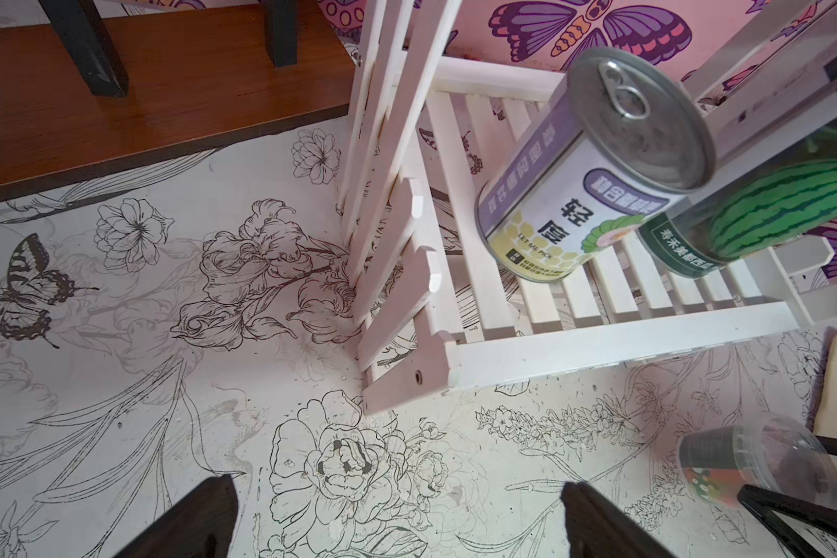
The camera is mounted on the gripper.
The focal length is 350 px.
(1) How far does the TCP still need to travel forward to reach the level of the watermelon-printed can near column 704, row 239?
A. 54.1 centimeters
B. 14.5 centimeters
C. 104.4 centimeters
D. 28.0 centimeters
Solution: B
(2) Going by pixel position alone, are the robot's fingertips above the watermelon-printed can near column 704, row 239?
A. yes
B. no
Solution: B
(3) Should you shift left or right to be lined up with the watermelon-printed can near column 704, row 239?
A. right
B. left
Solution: A
